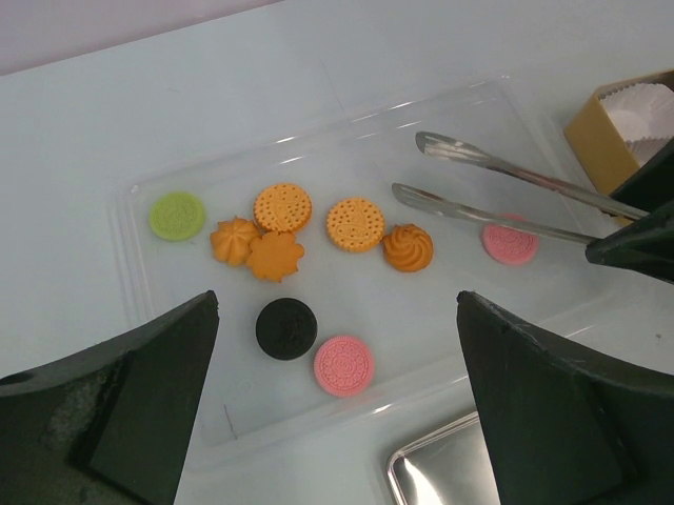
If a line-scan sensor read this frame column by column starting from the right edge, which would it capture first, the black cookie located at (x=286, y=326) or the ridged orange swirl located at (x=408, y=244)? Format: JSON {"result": "the ridged orange swirl"}
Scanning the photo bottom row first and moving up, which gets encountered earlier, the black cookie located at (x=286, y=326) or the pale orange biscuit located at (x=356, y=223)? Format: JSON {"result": "the black cookie"}
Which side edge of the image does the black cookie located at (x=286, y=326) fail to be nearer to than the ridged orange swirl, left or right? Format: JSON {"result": "right"}
